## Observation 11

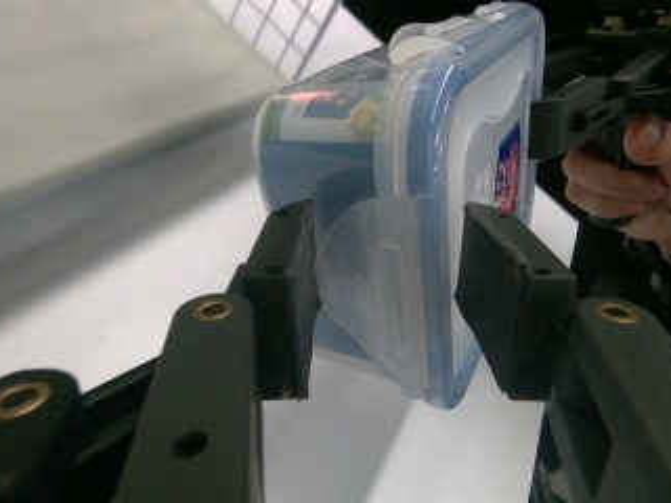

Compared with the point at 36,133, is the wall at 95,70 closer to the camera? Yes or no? No
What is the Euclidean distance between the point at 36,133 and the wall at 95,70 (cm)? 6.1
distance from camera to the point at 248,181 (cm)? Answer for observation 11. 29.0
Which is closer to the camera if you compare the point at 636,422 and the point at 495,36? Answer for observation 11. point at 636,422
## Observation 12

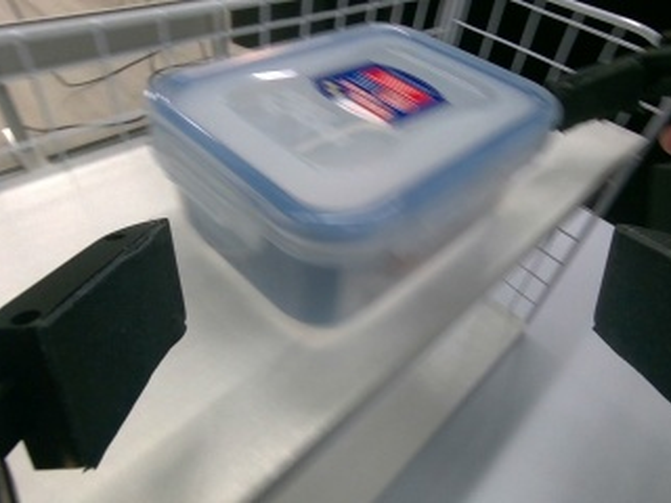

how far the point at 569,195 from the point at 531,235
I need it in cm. 4.1
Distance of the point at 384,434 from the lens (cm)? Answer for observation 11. 23.4
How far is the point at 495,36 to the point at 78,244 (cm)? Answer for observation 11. 19.3
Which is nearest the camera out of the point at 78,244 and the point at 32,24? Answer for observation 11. point at 78,244
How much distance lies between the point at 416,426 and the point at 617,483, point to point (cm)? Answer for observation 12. 15.1
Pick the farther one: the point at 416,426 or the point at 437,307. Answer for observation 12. point at 416,426
